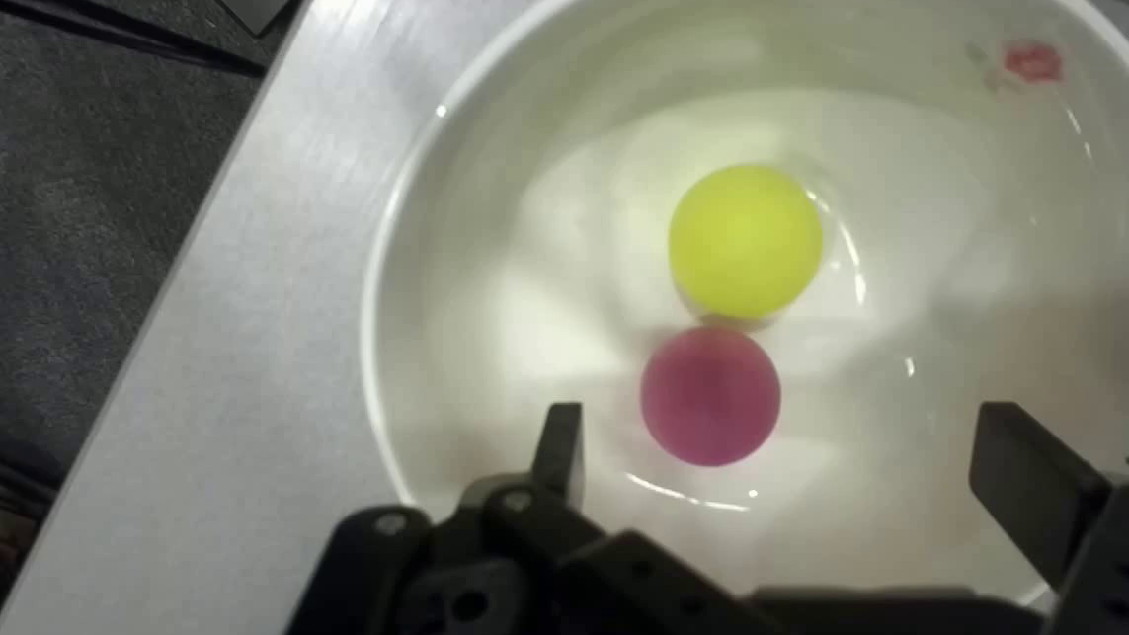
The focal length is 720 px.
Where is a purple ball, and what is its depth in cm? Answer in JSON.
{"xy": [710, 396], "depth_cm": 19.8}
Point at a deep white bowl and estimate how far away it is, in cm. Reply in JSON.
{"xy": [988, 175], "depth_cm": 17.9}
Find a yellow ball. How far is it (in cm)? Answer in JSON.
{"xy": [746, 242], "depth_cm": 17.3}
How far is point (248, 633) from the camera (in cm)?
27.6
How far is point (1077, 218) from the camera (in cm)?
16.4
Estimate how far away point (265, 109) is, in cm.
20.7
